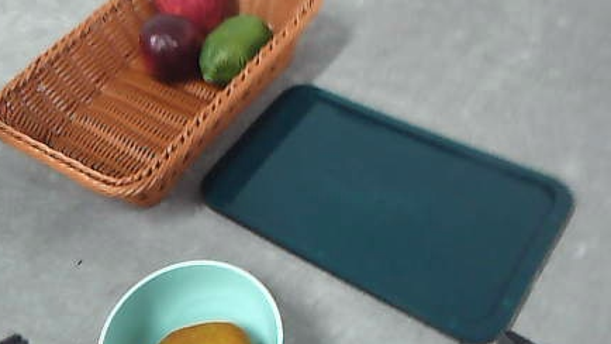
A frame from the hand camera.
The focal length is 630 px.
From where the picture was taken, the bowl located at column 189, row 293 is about forty-six centimetres away.
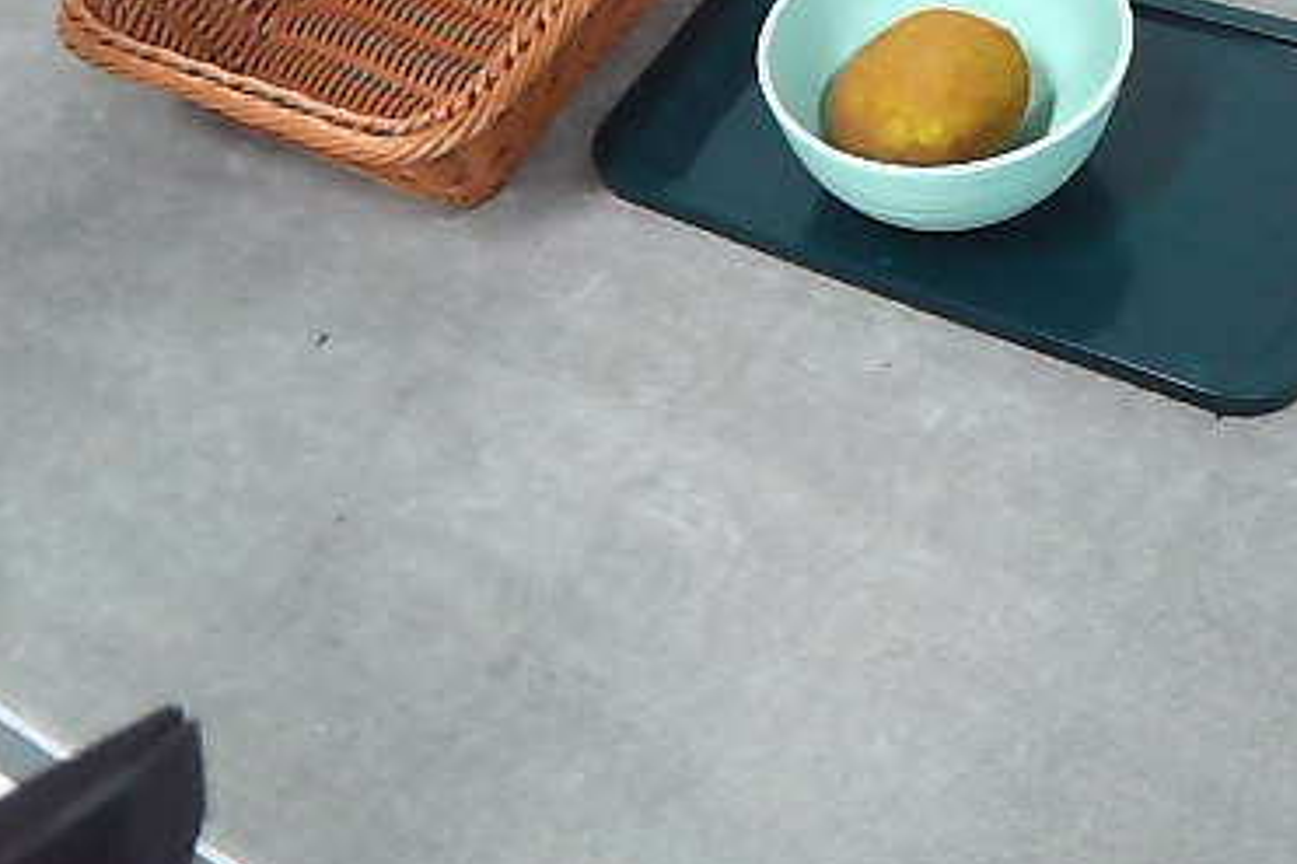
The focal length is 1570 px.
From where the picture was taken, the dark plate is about fifty-one centimetres away.
